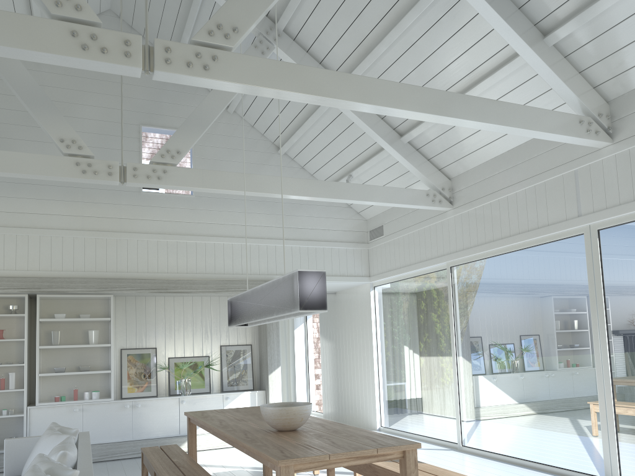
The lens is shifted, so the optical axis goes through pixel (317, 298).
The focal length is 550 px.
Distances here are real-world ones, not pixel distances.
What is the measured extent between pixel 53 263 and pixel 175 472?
433 centimetres

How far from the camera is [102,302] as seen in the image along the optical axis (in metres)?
7.86

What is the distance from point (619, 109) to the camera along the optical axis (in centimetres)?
484

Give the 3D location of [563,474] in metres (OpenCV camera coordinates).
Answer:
(2.44, 1.76, 5.43)

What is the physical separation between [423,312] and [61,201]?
518 centimetres

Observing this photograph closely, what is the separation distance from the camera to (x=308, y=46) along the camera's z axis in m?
6.37

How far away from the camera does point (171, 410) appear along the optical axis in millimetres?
7677

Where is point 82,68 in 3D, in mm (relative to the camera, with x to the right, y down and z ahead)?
(-1415, -1381, 3287)

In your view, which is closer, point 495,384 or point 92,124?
point 495,384

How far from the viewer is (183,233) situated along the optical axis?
26.0ft

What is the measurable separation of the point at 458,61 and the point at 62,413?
20.8 ft

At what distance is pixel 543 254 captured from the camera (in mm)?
5692

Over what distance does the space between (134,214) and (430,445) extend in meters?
5.18

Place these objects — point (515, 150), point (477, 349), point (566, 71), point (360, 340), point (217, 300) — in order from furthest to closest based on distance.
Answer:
1. point (360, 340)
2. point (217, 300)
3. point (477, 349)
4. point (515, 150)
5. point (566, 71)

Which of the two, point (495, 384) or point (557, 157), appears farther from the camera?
point (495, 384)

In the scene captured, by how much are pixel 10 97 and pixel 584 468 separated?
320 inches

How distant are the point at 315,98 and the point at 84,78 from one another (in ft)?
17.3

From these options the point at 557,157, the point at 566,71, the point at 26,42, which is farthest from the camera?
the point at 557,157

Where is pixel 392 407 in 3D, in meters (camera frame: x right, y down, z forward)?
(1.17, 1.72, 8.56)

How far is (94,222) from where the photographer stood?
7469mm

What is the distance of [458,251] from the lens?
6.92 meters

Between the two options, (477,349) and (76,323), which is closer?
(477,349)

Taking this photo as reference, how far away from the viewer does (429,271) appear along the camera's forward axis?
7.61 metres
